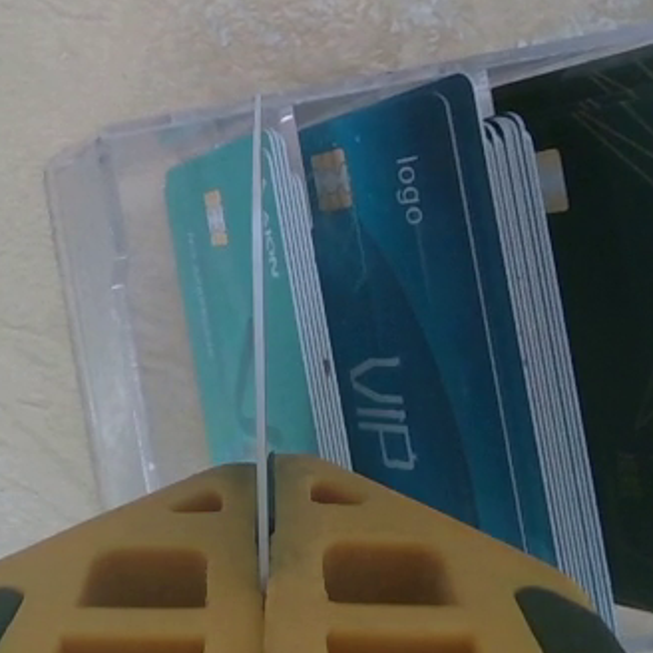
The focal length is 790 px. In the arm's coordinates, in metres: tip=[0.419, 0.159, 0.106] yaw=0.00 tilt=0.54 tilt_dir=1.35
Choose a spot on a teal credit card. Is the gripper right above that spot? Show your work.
Teal credit card: at (210, 188)
Where the gripper would land: (231, 403)
Offset right in the picture: about -0.004 m
Offset up in the picture: about 0.043 m
Picture right, in the arm's axes = (cos(yaw), sin(yaw)) = (cos(0.00), sin(0.00)) = (1.000, 0.000)
Picture up, in the arm's axes = (-sin(yaw), cos(yaw)) = (0.000, 1.000)
Move = offset right * picture right + offset up * picture up = -0.004 * (1.000, 0.000) + 0.043 * (0.000, 1.000) = (-0.004, 0.043) m
Target = tip + move = (0.419, 0.159) + (-0.004, 0.043) = (0.415, 0.202) m
Length of the move = sqrt((-0.004)^2 + 0.043^2) = 0.043 m
Lined up (within 0.02 m)? 0.043 >= 0.02, so no
